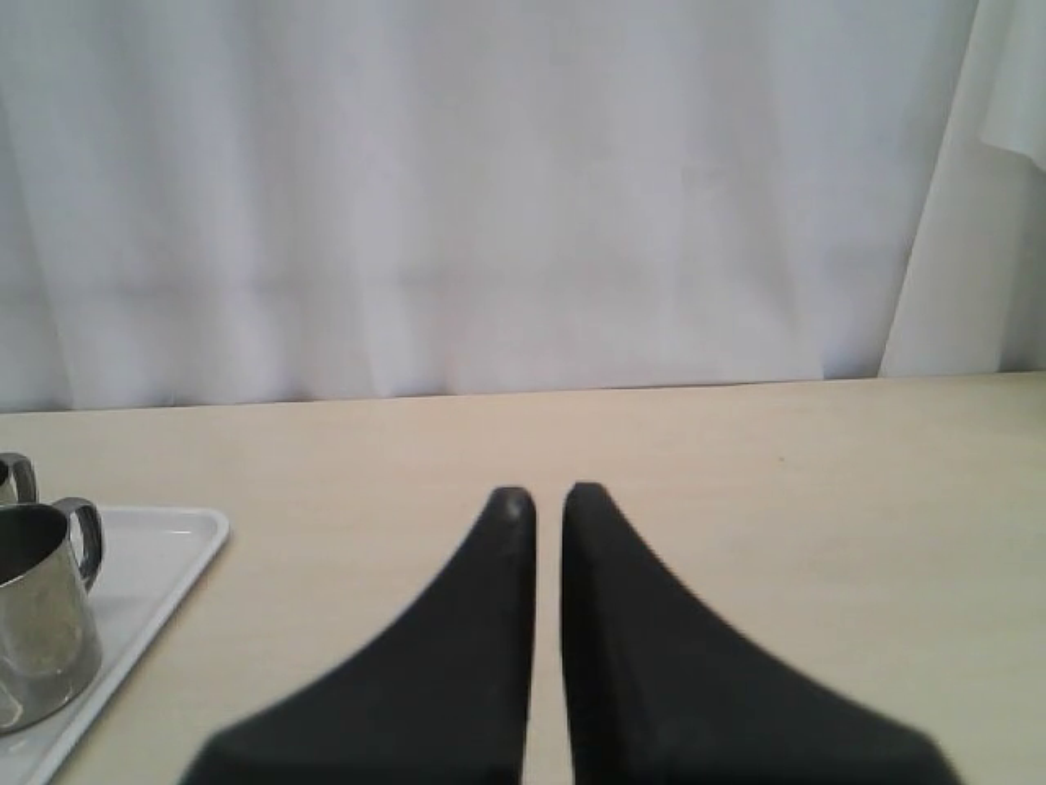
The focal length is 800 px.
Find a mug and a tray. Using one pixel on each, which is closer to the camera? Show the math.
Mug: at (49, 636), depth ≈ 38.4 cm
Tray: at (157, 547), depth ≈ 52.4 cm
Compare the depths: 38.4 < 52.4
Closer: mug
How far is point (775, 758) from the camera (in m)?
0.052
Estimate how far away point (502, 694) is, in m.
0.064
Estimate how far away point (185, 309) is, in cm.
68.7
